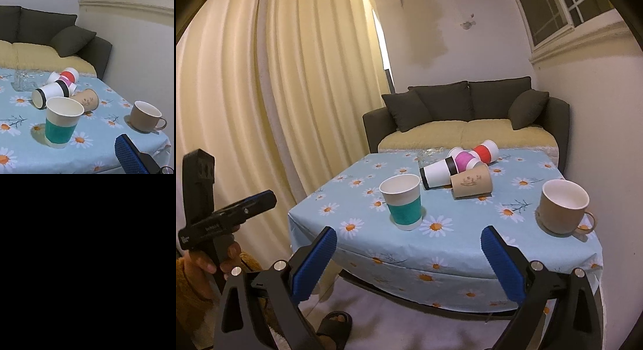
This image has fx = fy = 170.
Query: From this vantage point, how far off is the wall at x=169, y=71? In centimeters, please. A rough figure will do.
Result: About 82cm.
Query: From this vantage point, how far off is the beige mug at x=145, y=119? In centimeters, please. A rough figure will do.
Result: About 47cm.
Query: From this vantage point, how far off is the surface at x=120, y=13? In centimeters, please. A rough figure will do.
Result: About 115cm.
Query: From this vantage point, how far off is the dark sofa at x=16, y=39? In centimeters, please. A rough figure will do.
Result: About 133cm.
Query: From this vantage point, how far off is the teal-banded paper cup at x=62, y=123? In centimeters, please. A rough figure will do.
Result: About 29cm.
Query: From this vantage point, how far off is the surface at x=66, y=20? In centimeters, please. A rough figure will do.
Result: About 145cm.
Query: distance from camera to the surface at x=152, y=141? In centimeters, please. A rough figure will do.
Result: About 46cm.
